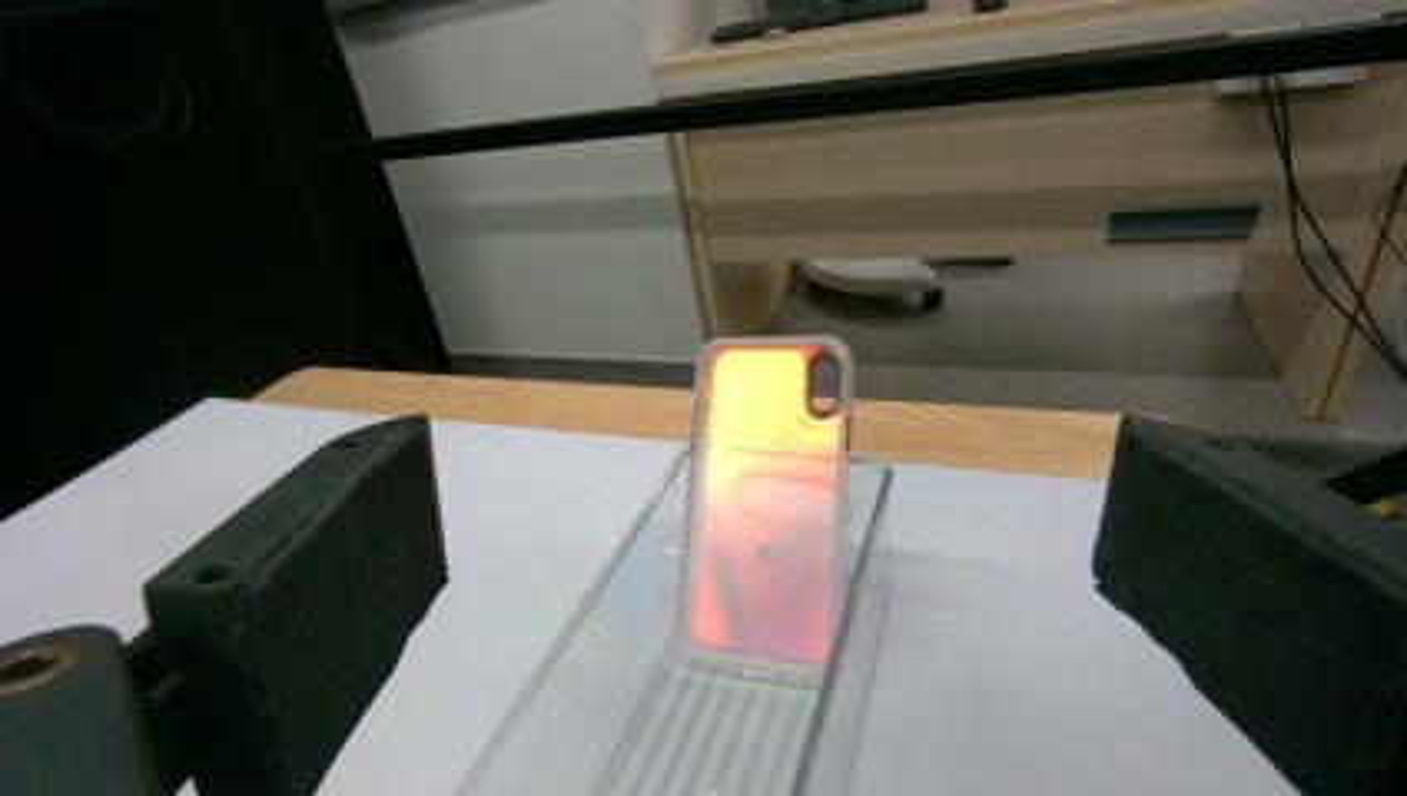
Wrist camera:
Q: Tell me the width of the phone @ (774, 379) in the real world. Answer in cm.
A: 6.8 cm.
